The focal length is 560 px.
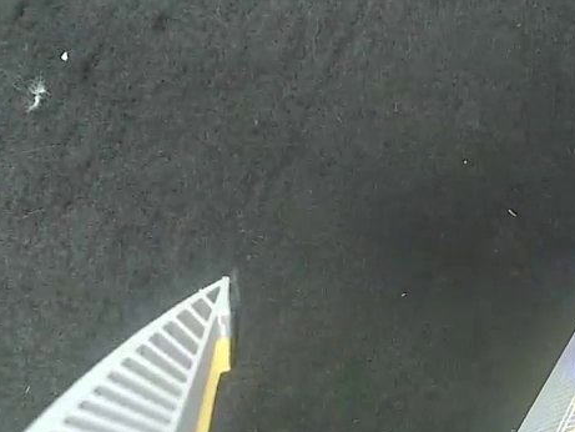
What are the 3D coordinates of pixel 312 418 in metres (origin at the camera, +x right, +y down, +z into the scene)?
(0.012, 0.094, 0.260)

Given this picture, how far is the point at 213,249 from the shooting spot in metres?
0.26

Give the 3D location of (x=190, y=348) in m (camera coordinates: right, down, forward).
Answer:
(-0.019, 0.026, 0.112)

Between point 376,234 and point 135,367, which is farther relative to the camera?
point 376,234

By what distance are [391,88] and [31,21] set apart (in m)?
0.17

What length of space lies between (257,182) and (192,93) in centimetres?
5.1

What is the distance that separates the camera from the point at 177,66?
265mm

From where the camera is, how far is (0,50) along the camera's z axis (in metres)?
0.25

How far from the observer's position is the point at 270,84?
0.27 m

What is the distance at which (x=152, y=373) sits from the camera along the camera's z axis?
4.03 inches

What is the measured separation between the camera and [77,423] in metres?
0.09

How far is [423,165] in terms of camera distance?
28.1 cm

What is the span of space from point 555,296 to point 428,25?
6.08 inches

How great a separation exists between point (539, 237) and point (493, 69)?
0.298 feet

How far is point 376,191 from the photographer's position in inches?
10.86

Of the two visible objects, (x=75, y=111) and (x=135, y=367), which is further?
(x=75, y=111)

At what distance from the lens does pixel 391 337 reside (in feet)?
0.89

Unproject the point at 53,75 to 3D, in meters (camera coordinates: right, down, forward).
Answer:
(-0.103, -0.062, 0.254)

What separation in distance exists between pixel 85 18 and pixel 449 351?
23.2 centimetres

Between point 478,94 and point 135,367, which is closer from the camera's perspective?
point 135,367

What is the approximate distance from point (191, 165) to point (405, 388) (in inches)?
5.81
